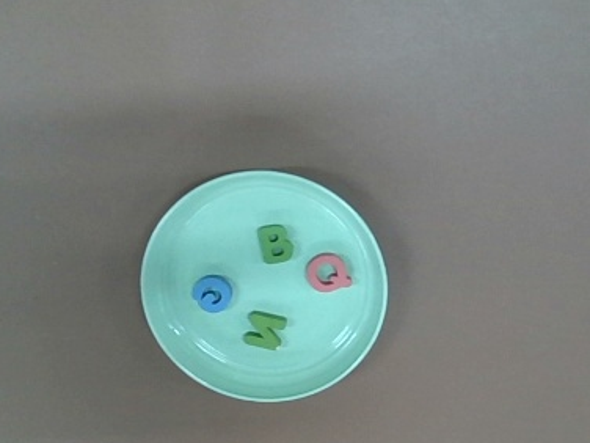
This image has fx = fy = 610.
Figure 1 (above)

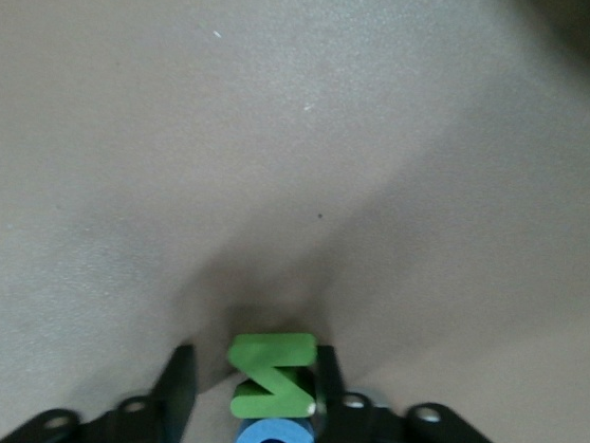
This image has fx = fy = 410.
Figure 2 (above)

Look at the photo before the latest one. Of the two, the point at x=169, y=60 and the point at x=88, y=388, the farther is the point at x=88, y=388.
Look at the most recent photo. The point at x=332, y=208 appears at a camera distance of 15 centimetres.
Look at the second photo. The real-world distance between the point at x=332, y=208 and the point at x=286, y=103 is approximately 4 centimetres.
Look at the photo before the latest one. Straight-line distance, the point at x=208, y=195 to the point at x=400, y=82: 17 centimetres.
